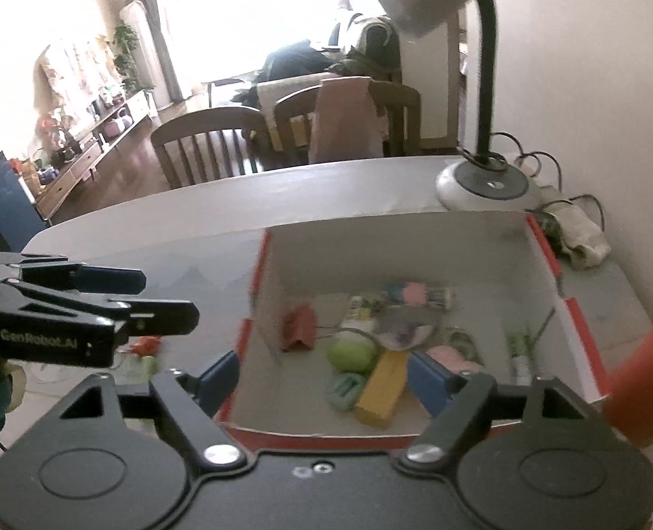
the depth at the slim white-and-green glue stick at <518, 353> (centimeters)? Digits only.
29.5
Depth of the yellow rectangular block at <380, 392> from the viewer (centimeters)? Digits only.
27.2
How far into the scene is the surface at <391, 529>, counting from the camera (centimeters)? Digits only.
4.0
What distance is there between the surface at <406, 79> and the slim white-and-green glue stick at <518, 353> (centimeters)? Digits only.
172.0
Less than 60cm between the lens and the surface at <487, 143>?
yes
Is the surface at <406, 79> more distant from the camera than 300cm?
no
